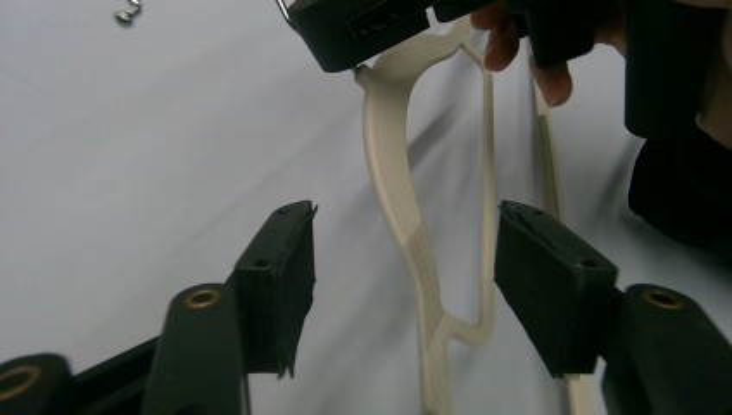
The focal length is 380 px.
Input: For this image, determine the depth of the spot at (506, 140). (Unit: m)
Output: 0.225
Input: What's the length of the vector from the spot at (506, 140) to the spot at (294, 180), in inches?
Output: 5.0
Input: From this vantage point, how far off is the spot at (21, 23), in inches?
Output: 9.3
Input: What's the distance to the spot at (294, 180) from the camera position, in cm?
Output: 19.4
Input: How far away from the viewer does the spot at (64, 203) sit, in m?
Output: 0.173
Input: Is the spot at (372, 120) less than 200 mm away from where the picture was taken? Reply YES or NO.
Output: YES
